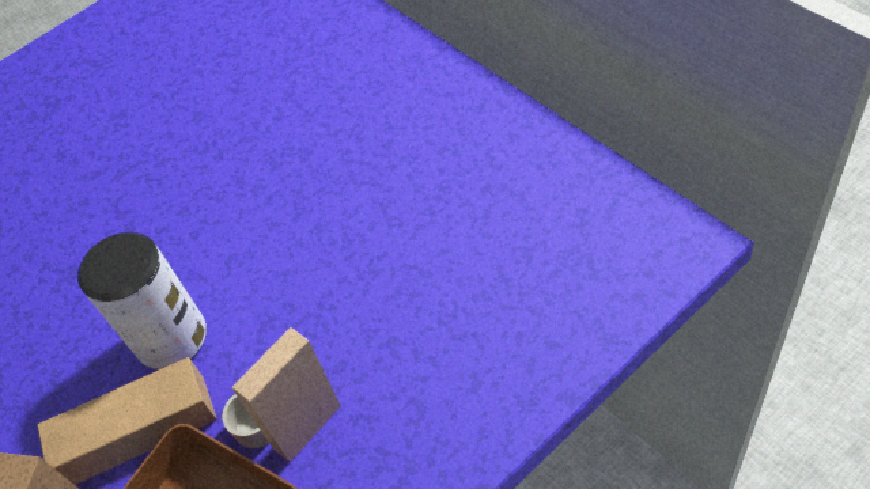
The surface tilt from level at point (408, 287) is 0 degrees.
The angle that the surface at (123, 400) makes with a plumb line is 90 degrees.
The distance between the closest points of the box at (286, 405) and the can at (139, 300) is 4.7 in.
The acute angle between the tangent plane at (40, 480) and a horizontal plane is 90 degrees.
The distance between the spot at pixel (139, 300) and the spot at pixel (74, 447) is 5.1 in.
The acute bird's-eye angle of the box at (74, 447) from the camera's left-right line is 24 degrees.
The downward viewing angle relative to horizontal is 54 degrees.
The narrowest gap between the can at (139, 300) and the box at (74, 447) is 0.7 in.
